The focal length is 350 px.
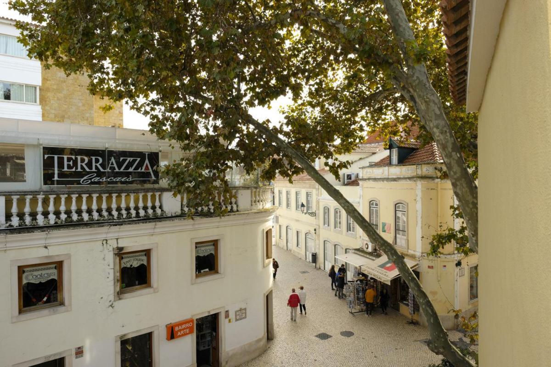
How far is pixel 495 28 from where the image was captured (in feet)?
9.62

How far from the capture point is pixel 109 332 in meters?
9.70

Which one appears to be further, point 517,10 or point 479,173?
point 479,173

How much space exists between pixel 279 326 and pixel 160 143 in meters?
10.3

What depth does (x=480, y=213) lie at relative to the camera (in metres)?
4.67

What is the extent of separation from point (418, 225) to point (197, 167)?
12.8 metres

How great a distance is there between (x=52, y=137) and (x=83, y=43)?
2.74 metres

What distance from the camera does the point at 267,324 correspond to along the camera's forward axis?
15141 millimetres

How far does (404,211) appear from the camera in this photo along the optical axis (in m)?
17.8

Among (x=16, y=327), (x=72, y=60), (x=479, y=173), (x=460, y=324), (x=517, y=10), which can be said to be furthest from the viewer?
(x=460, y=324)

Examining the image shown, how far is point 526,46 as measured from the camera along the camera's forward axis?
5.75 feet

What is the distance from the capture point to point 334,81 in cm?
1141

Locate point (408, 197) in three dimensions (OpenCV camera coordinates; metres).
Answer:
(6.62, 0.67, 17.39)

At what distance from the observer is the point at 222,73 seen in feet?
22.2

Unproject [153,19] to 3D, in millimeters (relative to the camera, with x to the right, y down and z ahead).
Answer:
(-2354, -3149, 6738)

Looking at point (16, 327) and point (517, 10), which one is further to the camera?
point (16, 327)

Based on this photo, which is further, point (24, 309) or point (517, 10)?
point (24, 309)

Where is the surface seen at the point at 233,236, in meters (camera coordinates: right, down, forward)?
(-1.51, 1.89, 12.58)

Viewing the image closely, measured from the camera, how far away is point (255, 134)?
29.1ft

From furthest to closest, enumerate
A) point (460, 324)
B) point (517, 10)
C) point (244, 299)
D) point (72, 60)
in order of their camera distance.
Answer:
point (460, 324) → point (244, 299) → point (72, 60) → point (517, 10)

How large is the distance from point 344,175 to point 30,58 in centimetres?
1986

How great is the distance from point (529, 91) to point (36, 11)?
10939 mm

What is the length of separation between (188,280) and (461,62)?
975 centimetres
